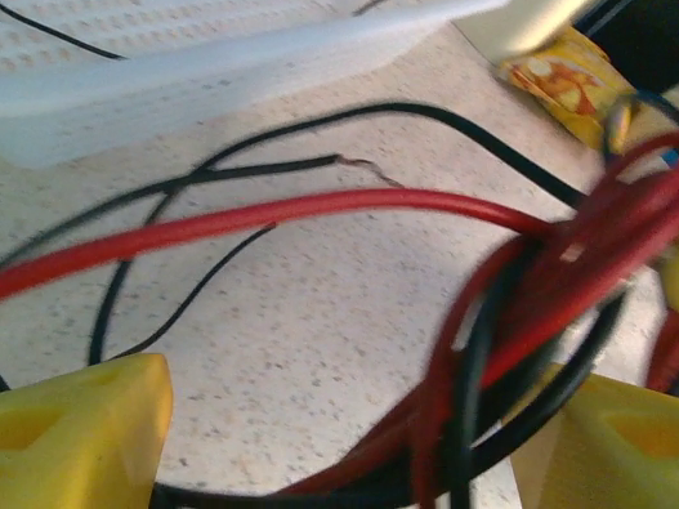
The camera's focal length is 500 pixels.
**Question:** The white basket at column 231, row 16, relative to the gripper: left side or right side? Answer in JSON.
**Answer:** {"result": "left"}

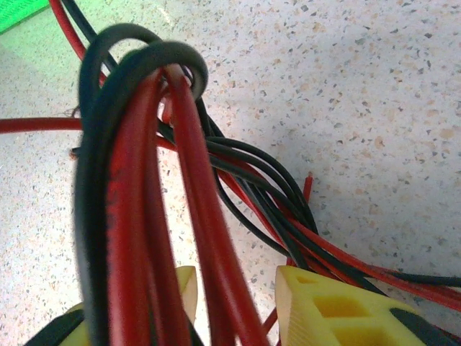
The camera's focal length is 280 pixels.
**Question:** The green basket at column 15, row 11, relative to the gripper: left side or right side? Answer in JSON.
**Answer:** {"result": "left"}

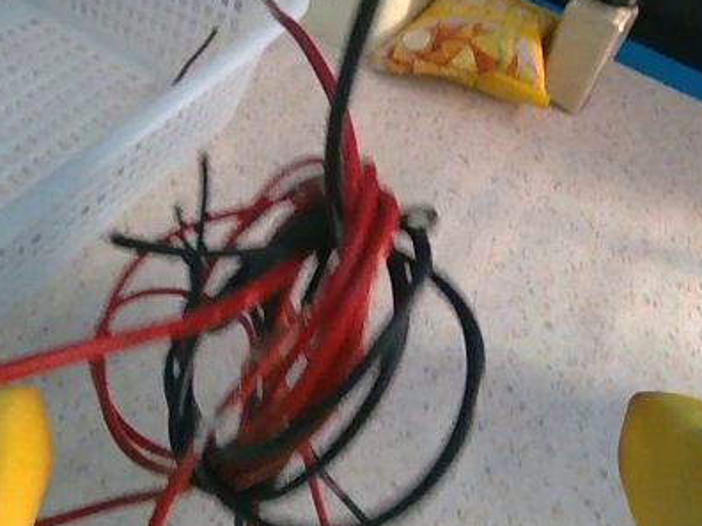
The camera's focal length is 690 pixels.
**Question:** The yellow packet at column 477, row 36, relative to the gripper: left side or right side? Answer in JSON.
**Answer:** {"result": "right"}

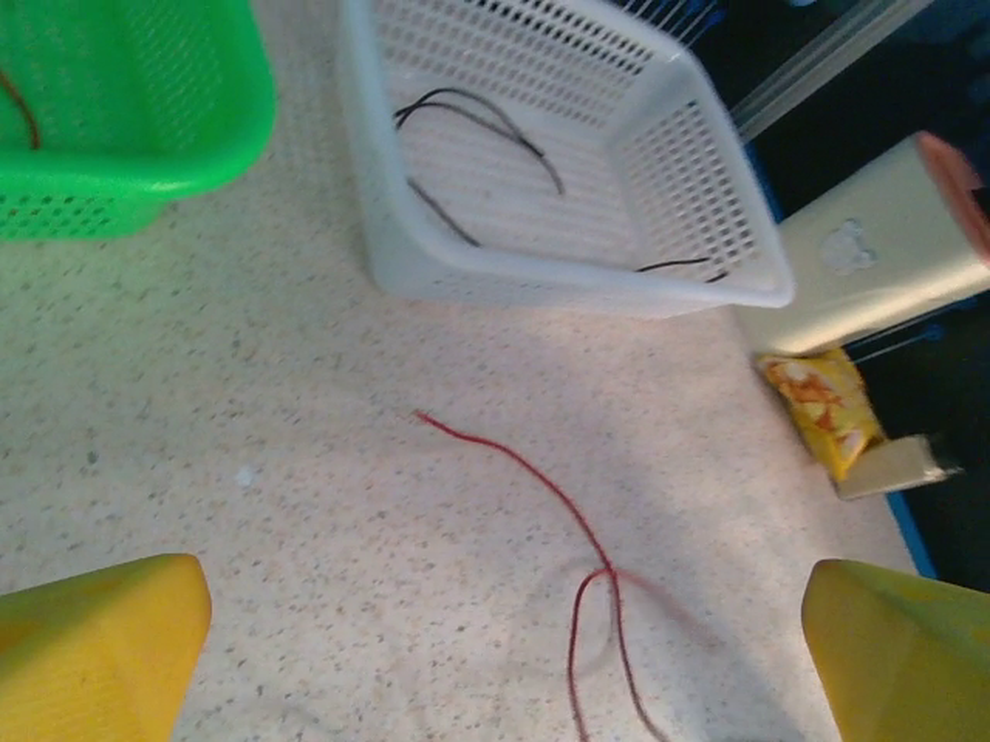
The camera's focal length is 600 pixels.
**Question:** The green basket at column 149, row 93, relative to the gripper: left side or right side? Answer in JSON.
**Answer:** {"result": "left"}

